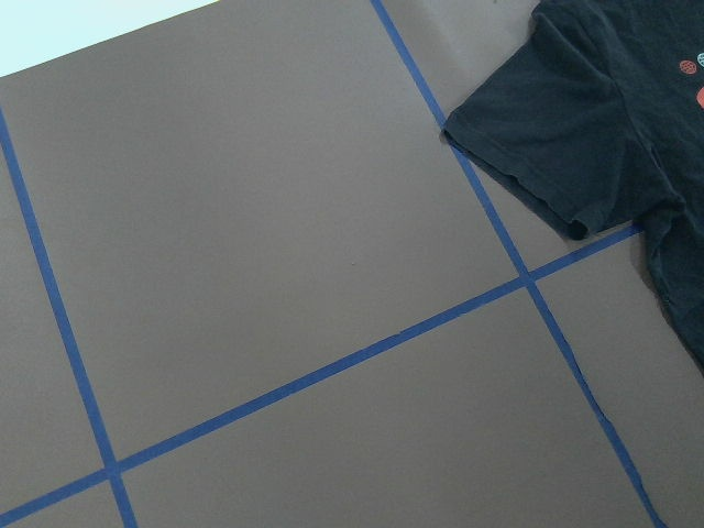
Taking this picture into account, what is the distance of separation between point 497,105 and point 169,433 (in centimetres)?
44.0

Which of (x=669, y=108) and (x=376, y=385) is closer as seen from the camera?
(x=376, y=385)

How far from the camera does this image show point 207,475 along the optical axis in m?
0.43

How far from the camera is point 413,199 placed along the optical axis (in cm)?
49.6

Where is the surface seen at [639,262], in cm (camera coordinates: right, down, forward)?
(27.5, -0.4, 48.9)

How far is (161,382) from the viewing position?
447 millimetres

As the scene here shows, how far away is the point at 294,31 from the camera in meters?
0.54

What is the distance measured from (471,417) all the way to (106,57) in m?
0.50

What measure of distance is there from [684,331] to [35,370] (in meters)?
0.58

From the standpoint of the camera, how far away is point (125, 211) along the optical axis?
0.48 metres

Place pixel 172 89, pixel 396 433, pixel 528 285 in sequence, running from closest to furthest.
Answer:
pixel 396 433 < pixel 528 285 < pixel 172 89

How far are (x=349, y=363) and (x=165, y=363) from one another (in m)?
0.16

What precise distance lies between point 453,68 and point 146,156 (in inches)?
12.71

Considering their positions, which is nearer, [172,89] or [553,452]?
[553,452]

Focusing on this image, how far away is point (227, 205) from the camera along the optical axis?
48.8 centimetres

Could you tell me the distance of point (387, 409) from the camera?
0.45 m

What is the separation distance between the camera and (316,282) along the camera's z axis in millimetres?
473

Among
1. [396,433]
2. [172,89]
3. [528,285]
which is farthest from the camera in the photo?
[172,89]

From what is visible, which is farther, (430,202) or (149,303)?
(430,202)

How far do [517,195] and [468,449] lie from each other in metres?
0.24

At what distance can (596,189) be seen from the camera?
0.50 m

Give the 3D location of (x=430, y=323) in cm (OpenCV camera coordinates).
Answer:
(7.1, 5.2, 46.8)

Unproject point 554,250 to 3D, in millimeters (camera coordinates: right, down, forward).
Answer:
(193, -16, 489)
